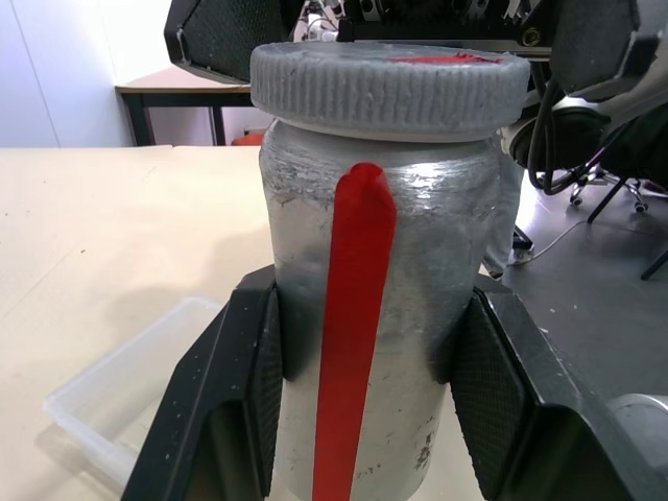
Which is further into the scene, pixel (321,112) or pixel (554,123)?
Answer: Pixel (554,123).
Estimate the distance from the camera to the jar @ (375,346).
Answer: Approx. 7.4 centimeters.
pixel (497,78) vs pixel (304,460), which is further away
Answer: Pixel (304,460).
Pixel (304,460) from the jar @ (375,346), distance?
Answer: Approx. 4.0 centimeters.
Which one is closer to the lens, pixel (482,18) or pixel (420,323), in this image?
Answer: Pixel (420,323).
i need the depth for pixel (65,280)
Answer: Approx. 36.2 centimeters.
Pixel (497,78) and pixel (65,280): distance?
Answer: Approx. 40.3 centimeters.
